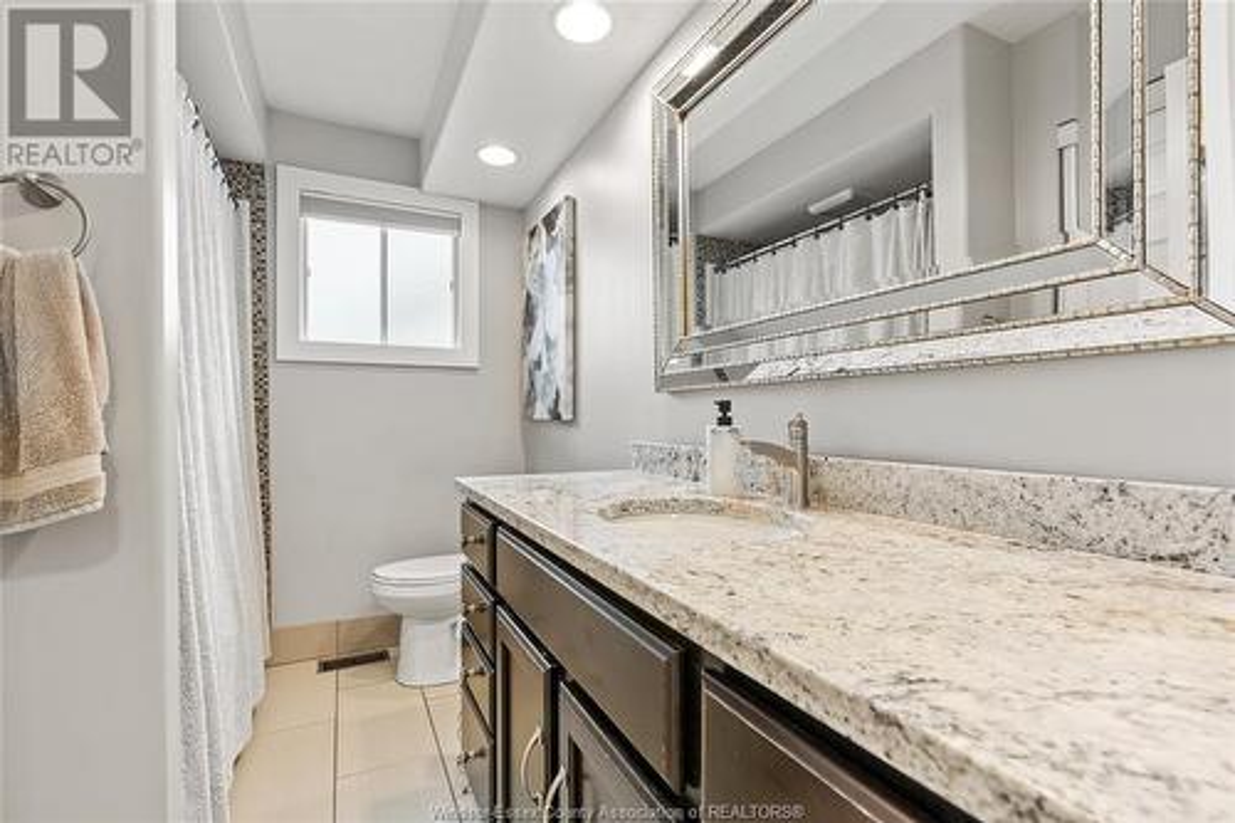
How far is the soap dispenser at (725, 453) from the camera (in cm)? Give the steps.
Endpoints: (723, 399), (723, 496)
True size: about 21.6 cm
Apparent size = 496 - 399 = 97 px
Focal length: about 580 px
Distance = focal length * true size / apparent size = 580 * 21.6 / 97 = 129.2 cm
